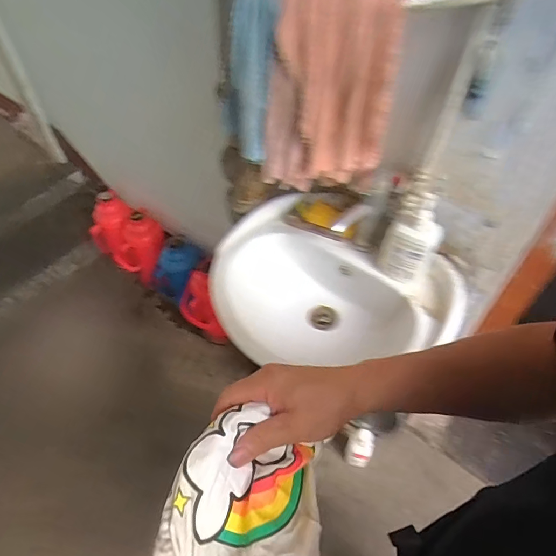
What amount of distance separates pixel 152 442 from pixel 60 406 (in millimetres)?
340

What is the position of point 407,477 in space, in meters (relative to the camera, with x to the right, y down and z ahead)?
(0.413, 0.641, 1.328)

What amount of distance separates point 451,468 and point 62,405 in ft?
4.318

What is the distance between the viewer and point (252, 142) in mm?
766

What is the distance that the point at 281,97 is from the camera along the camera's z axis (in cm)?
72.2

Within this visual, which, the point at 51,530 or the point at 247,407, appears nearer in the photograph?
the point at 247,407

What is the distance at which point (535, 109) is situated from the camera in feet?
2.146

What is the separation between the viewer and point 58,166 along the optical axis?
2.063 m

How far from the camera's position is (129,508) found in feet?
4.371

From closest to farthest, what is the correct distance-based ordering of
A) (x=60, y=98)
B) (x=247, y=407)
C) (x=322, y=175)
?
(x=247, y=407) < (x=322, y=175) < (x=60, y=98)

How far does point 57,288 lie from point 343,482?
1308 millimetres

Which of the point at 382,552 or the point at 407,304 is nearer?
the point at 407,304

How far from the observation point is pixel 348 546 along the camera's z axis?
1218 mm

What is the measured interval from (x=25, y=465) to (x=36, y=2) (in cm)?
147.3

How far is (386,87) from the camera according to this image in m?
0.661

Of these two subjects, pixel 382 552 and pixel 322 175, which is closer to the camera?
pixel 322 175

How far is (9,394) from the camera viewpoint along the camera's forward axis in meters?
1.435

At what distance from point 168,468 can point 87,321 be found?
2.041ft

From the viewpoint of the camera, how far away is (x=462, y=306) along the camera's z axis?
2.988ft

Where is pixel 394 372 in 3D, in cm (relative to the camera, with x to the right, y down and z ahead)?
(10.1, 8.3, 36.6)

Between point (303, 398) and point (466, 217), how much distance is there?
0.583 metres

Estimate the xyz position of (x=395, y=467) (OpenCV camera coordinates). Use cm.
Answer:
(37.7, 61.6, 133.8)

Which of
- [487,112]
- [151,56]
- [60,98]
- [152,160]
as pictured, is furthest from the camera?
[60,98]
